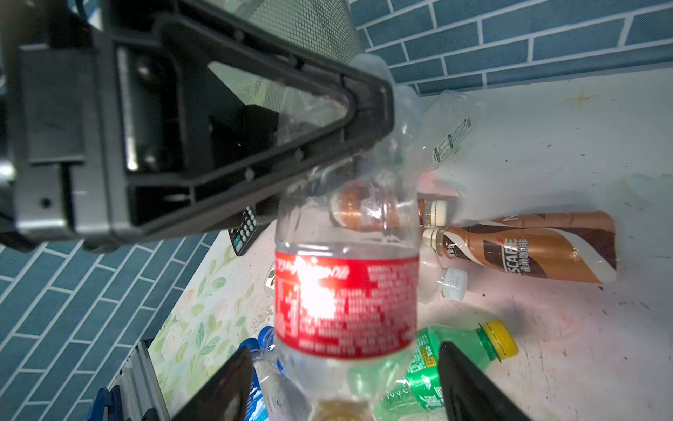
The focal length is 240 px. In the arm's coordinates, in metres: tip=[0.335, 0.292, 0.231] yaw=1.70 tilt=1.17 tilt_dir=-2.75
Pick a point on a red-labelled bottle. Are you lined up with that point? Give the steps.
Red-labelled bottle: at (346, 302)
Going straight down, the gripper lands at: (339, 356)
Error right in the image ≈ 0.017 m
Error up in the image ≈ 0.011 m
Image right, in the arm's axes = (cos(yaw), sin(yaw)) = (cos(1.70), sin(1.70)) = (-0.129, 0.992)
Image up, in the arm's axes = (-sin(yaw), cos(yaw)) = (-0.992, -0.129)
Move = error right × image right + error up × image up = 0.017 × (-0.129, 0.992) + 0.011 × (-0.992, -0.129) = (-0.013, 0.015) m
New position = tip + move = (0.335, 0.292) + (-0.013, 0.015) = (0.322, 0.307) m
Distance to move = √((-0.013)² + 0.015²) = 0.01985 m
Lined up (within 0.02 m)? 0.01985 < 0.02, so yes
